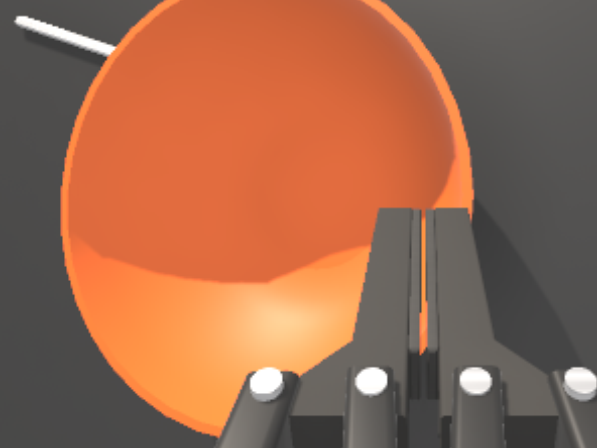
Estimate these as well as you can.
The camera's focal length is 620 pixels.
depth to point (362,255) (m)	0.243
depth to point (7,35) (m)	0.337
depth to the bowl at pixel (249,180) (m)	0.266
depth to point (398,168) (m)	0.233
depth to point (67,61) (m)	0.318
depth to point (27,31) (m)	0.330
distance from camera to point (523,53) (m)	0.211
dist point (362,255) to the bowl at pixel (249,180) (m)	0.058
